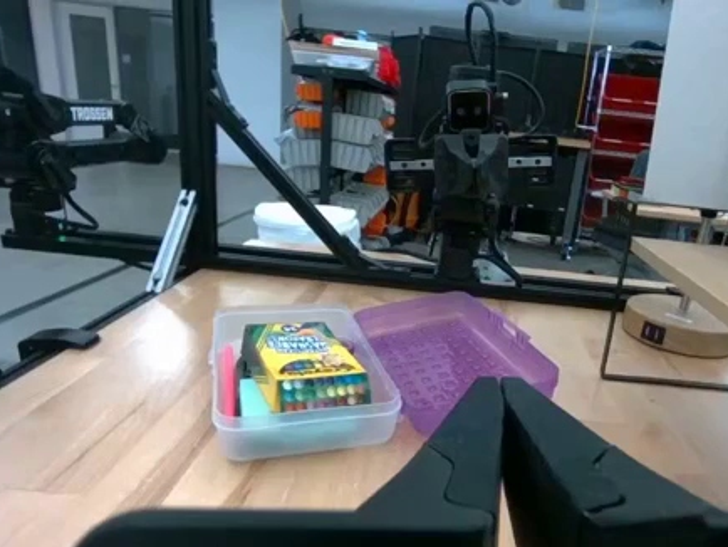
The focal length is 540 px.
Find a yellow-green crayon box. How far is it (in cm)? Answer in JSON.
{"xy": [309, 375], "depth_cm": 39.8}
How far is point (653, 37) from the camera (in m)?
4.08
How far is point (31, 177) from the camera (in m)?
0.72
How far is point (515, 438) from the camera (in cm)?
8.5
